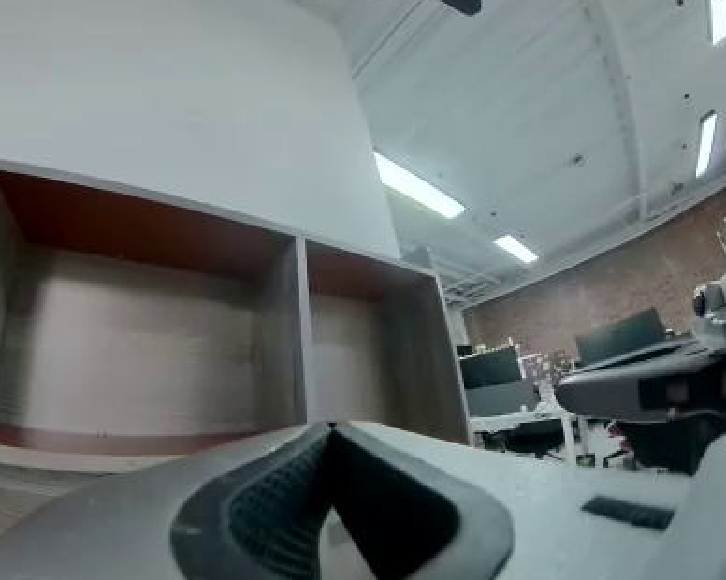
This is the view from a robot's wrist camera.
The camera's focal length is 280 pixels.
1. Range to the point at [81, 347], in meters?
0.213m.
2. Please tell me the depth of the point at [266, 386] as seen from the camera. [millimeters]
300mm.
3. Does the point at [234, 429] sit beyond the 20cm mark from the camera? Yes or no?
Yes.
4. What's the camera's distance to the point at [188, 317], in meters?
0.306m.
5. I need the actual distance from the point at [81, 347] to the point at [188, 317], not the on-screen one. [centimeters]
12.9cm.
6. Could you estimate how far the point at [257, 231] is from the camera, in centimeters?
28.1cm.
